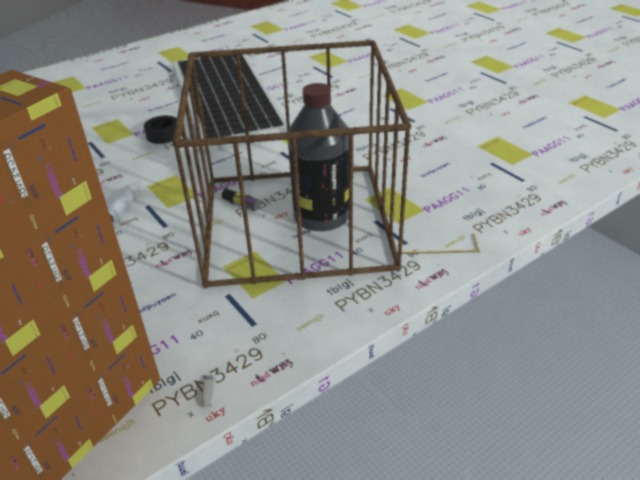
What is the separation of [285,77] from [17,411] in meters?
0.46

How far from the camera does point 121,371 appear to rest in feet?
1.67

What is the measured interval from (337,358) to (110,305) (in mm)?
212

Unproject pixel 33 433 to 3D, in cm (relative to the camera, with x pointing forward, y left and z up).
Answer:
(44.5, 20.6, -13.9)

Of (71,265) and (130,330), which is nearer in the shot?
(71,265)

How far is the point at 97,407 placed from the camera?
0.50 metres

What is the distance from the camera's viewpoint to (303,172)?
0.67 metres

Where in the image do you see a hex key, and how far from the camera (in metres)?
[446, 251], 0.681 metres

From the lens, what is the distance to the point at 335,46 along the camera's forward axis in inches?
27.61

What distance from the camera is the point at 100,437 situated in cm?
51.2

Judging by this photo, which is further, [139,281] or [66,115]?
[139,281]

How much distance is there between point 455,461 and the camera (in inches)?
57.28

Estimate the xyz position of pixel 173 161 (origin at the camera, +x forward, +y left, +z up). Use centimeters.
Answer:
(85.0, 20.1, 10.8)

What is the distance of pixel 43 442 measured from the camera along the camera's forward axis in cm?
45.7

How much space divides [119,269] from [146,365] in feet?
0.36

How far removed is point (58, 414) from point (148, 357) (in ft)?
0.30

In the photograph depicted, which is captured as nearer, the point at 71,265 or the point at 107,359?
the point at 71,265

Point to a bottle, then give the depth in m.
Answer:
(320, 163), 0.661 m

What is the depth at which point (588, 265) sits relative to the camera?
6.448 feet
